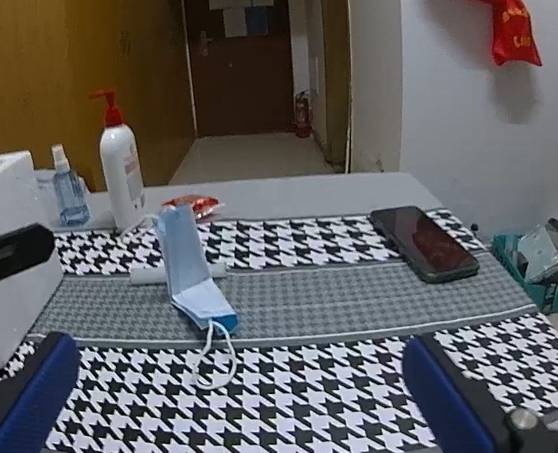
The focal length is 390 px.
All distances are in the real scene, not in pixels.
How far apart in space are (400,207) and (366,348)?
0.266 m

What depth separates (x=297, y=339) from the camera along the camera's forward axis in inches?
12.89

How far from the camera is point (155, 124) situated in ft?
8.266

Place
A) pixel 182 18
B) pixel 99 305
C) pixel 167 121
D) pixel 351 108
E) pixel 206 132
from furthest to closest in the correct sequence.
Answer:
pixel 206 132
pixel 182 18
pixel 167 121
pixel 351 108
pixel 99 305

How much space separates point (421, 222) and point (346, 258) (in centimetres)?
12.3

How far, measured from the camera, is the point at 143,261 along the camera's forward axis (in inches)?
17.69

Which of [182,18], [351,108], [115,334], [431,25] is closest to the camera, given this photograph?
[115,334]

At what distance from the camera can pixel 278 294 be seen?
388 mm

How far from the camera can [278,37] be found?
3.569m

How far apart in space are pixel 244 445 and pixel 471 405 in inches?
7.89

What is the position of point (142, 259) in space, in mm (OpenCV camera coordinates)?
(-166, 41, 456)

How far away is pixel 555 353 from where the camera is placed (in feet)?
0.903

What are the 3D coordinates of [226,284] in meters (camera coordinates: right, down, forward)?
(-0.055, 0.061, 0.405)

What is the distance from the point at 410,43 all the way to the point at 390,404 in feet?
4.315

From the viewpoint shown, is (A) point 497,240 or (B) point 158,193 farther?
(A) point 497,240

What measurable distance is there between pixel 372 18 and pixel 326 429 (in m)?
1.715

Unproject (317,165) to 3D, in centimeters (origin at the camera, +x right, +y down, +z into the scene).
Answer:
(30.7, -47.7, 305.1)

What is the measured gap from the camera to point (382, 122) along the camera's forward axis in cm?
160.9

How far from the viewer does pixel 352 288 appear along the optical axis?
390 millimetres

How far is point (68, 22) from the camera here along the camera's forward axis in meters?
1.230

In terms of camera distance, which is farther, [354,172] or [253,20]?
[253,20]

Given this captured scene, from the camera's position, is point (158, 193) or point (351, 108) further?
point (351, 108)

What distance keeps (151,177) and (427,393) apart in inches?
98.59
